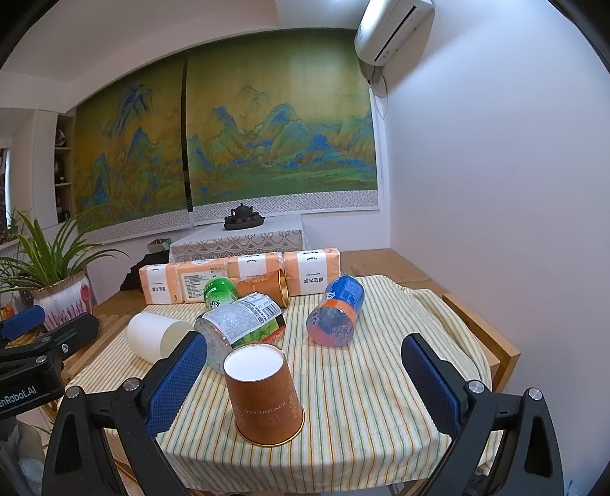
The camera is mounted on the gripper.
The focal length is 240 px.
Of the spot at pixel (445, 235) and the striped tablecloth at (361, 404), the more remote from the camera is the spot at pixel (445, 235).
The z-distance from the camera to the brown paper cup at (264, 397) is sixteen centimetres.
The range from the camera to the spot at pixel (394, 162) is one hundred sixty-six centimetres.
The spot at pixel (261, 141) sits one hundred seventy-three centimetres from the camera.
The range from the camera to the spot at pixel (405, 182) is one hundred fifty-three centimetres.
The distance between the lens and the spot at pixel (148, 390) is six centimetres.
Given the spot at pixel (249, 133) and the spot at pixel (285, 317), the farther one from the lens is the spot at pixel (249, 133).
